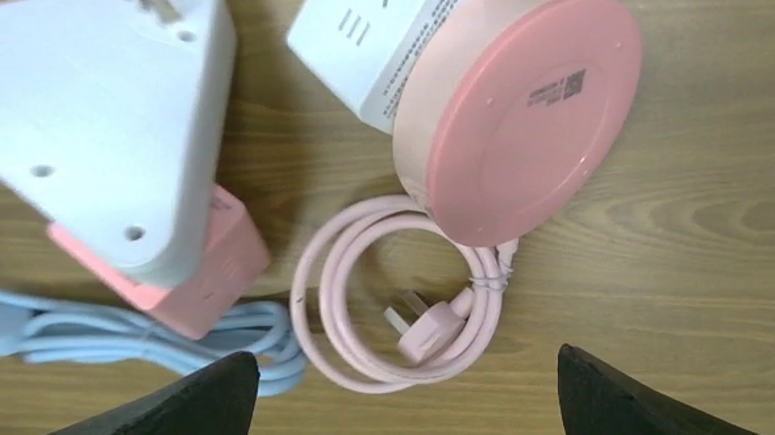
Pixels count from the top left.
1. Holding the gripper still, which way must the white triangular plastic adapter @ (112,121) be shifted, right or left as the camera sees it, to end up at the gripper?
right
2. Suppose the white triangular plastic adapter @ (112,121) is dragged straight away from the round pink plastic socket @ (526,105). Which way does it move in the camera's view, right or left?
left
